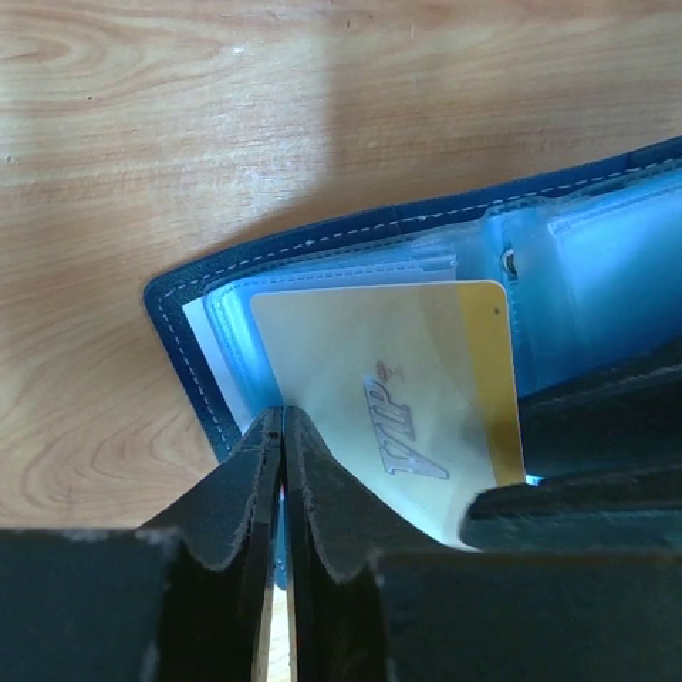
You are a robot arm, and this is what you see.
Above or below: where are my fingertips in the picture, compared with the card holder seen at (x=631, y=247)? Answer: below
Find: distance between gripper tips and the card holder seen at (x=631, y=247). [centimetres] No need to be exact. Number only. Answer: 8
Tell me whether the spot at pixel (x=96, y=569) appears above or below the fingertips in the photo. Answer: below
